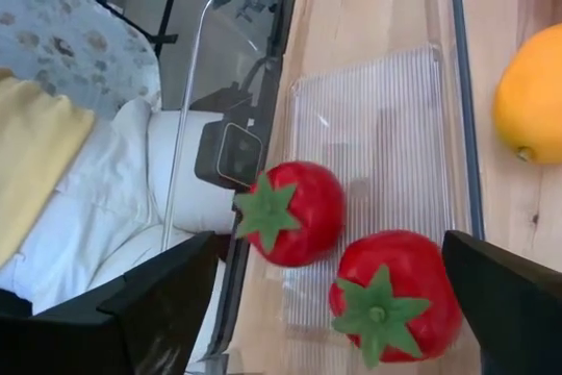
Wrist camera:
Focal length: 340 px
Which way, up or down in the image, would the red tomato located at column 291, row 206 have to slide to end up at the lemon?
a: up
b: down
a: up
The lemon is where the red tomato located at column 291, row 206 has to end up. Which way does it move, left or right?
a: right
b: left
a: right
is the red tomato located at column 291, row 206 narrow enough for a gripper opening of 4 cm?
a: No
b: Yes
a: No
